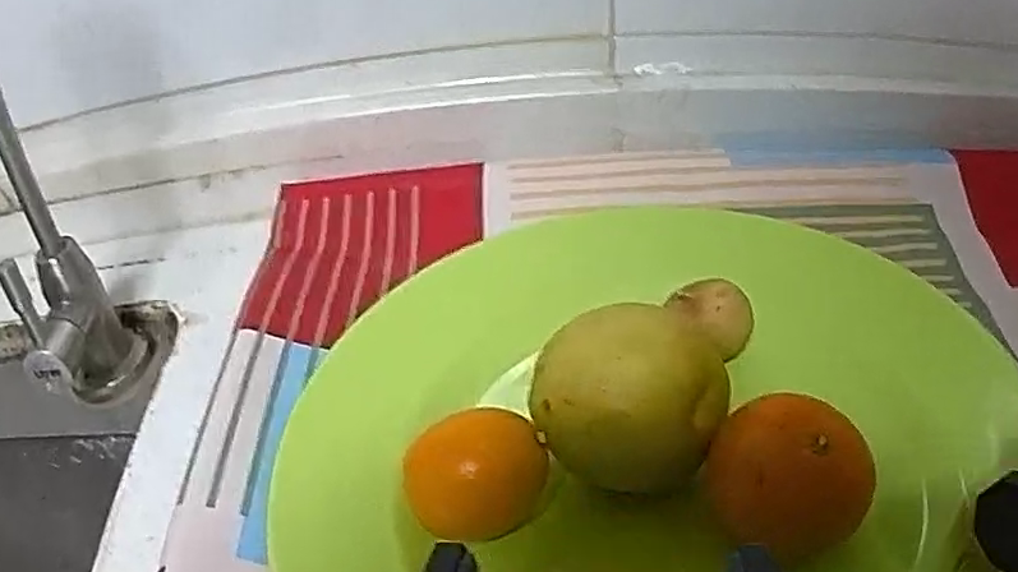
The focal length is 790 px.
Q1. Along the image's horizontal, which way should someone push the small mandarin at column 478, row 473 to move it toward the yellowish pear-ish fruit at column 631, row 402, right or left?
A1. right

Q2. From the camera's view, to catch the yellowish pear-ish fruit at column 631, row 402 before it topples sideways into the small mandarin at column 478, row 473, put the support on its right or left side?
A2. left

